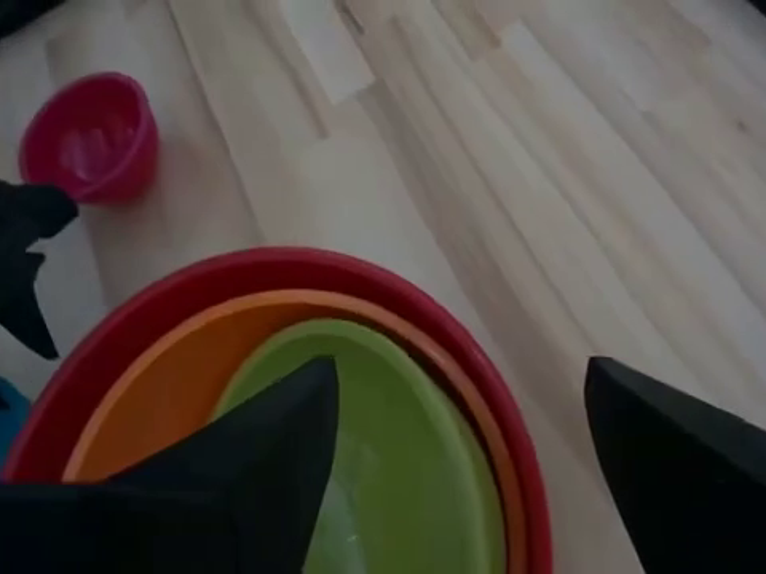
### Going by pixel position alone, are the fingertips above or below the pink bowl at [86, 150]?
below

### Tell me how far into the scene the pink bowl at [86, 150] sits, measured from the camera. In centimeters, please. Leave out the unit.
42.8

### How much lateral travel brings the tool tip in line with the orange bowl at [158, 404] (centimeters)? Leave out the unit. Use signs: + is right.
-14.6

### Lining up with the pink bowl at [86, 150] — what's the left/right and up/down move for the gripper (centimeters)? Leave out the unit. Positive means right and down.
(-28.4, -1.4)

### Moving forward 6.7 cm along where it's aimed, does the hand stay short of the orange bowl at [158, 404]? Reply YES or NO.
YES

